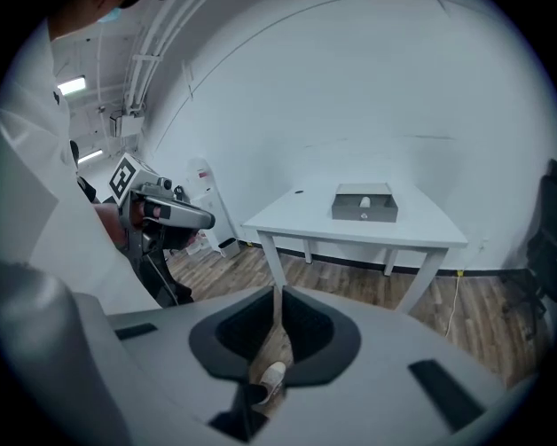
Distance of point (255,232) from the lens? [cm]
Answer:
160.7 cm
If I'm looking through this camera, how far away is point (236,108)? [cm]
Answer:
94.0 cm
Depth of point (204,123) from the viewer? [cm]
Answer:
119.0 cm
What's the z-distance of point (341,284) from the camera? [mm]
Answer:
1003 mm
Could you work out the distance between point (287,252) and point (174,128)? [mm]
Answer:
2516 mm
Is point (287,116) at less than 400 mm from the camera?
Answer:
no
